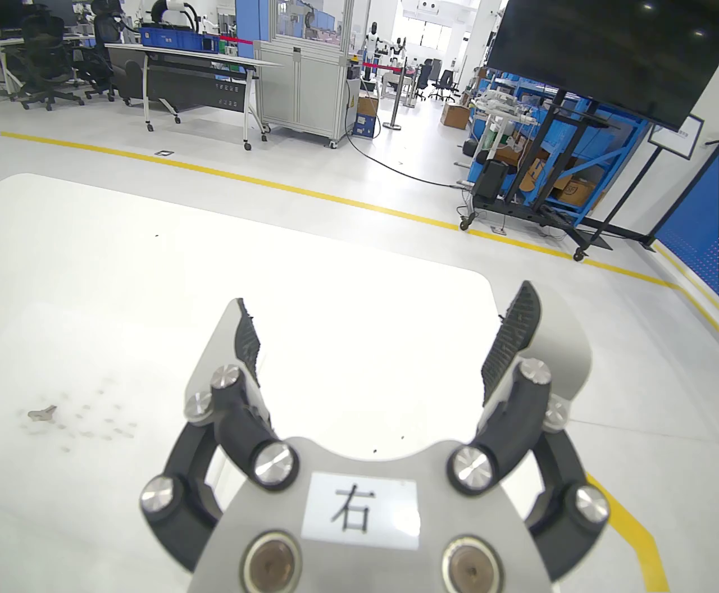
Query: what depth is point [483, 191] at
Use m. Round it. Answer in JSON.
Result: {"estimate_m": 2.17}
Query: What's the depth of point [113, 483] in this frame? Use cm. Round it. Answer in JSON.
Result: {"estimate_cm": 20}
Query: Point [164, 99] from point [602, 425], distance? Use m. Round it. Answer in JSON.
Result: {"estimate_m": 4.21}
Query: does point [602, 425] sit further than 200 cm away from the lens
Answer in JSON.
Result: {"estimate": false}
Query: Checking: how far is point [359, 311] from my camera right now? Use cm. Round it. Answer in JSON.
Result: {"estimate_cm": 38}
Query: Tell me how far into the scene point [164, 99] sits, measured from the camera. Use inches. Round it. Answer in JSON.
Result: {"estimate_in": 102}
